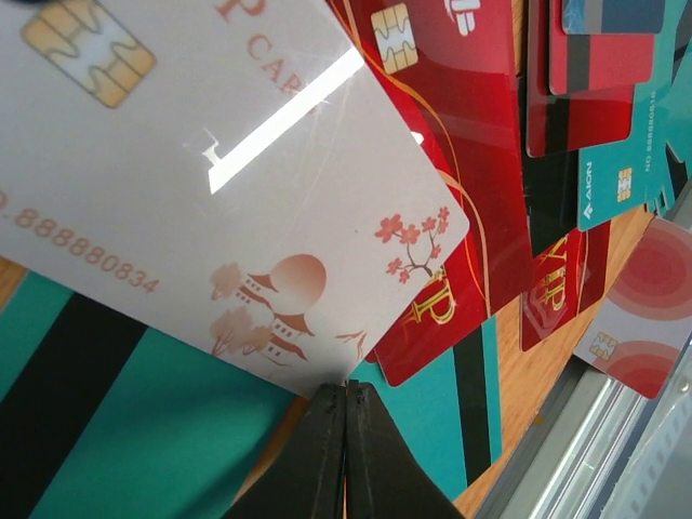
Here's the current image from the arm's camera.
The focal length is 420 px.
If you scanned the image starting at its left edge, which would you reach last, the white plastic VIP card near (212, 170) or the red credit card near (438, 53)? the red credit card
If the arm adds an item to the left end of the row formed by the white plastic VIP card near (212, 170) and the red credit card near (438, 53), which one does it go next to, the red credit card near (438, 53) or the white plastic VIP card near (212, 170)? the white plastic VIP card
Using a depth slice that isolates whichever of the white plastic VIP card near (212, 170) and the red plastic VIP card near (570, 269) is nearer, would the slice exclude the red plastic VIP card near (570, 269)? yes
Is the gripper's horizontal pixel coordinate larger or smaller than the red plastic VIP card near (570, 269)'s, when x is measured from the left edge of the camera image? smaller
